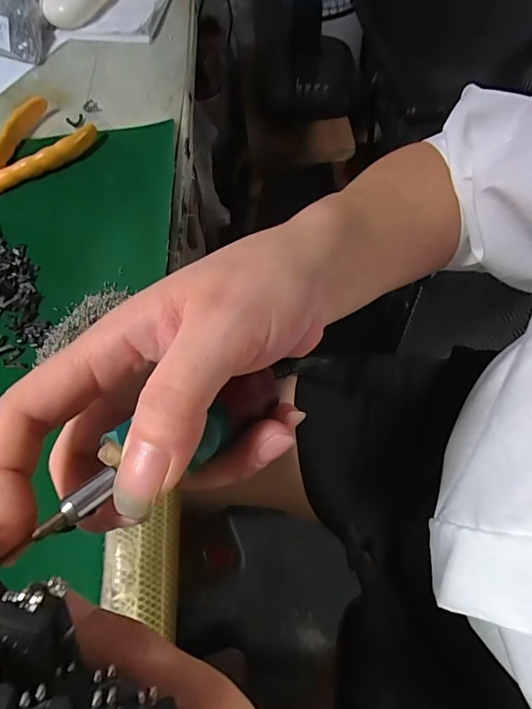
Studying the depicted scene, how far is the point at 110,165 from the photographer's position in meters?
0.370

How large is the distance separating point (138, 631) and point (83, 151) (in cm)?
36.4

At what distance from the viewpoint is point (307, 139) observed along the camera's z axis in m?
0.864

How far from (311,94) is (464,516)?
0.867 m

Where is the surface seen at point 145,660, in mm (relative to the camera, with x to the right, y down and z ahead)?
(-32, 81, 126)

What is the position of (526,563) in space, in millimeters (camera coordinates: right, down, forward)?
(120, 96, 217)

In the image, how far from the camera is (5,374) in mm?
293

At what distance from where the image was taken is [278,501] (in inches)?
18.01

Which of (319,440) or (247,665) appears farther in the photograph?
(247,665)

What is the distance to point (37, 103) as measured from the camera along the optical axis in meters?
0.385

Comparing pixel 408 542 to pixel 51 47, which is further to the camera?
pixel 51 47

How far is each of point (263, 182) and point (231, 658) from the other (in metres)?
0.933

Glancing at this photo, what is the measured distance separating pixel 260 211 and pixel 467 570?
2.871 feet

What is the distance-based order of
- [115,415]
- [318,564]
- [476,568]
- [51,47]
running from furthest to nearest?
[318,564] > [51,47] > [476,568] > [115,415]

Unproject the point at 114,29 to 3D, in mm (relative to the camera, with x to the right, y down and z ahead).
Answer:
(-160, -342, 444)

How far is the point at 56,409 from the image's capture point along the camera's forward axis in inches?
5.63

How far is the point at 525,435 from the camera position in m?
0.214

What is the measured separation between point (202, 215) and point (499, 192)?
689 millimetres

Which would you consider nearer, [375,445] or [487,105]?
[487,105]

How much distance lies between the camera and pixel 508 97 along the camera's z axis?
0.284 metres

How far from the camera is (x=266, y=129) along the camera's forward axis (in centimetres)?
86.6

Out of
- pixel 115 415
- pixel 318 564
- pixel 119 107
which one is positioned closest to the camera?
pixel 115 415

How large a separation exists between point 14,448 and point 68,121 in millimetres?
370
